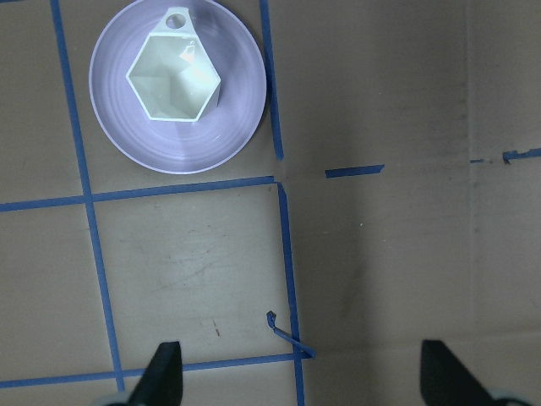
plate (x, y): x=170, y=152
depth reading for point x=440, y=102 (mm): 478
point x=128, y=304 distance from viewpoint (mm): 510
